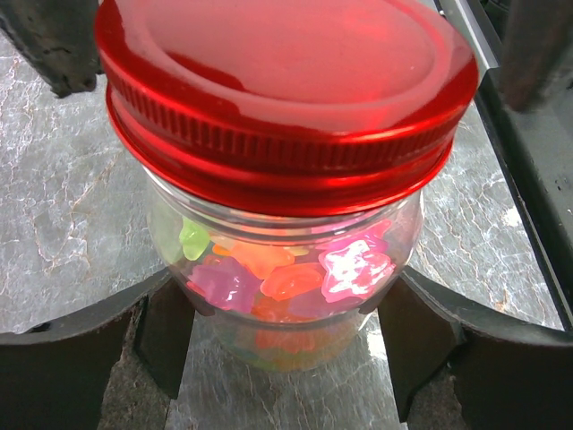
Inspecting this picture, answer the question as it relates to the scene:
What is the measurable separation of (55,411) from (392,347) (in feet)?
0.319

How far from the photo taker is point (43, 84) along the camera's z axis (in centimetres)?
25.4

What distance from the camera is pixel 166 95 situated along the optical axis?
4.4cm

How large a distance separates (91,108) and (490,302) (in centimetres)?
27.3

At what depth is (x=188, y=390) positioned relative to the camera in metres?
0.149

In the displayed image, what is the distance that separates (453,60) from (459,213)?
0.161 m

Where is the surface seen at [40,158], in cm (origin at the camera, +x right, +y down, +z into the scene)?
(-15.7, -3.6, 21.6)

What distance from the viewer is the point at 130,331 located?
0.268ft

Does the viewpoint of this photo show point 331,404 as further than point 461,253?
No

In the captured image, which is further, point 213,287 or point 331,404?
point 331,404

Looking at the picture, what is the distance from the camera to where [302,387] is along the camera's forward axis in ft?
0.492

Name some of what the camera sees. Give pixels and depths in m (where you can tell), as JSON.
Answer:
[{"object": "glass jar", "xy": [286, 296]}, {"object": "candies", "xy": [345, 267], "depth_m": 0.072}]

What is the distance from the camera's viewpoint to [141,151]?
52mm

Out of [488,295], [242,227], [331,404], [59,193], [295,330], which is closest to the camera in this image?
[242,227]

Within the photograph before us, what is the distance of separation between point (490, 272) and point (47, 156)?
26.7 cm

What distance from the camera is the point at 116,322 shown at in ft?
0.255

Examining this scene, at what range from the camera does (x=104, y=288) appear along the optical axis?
173mm

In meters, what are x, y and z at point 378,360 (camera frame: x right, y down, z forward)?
(0.039, 0.065, 0.156)
